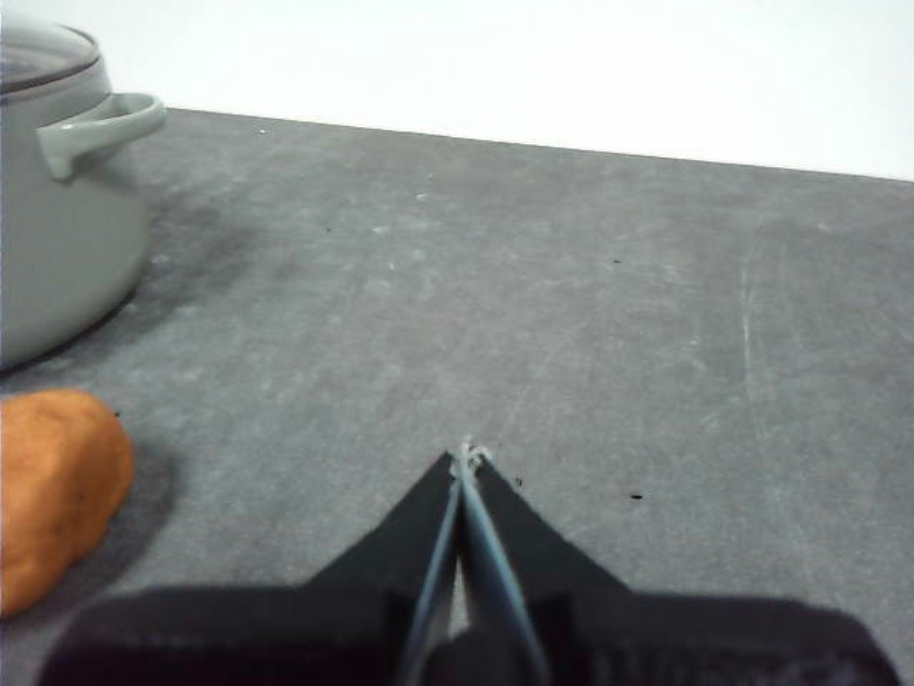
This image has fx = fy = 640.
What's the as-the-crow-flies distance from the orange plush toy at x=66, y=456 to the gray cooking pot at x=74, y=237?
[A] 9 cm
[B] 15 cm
B
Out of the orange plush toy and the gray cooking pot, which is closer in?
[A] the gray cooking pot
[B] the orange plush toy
B
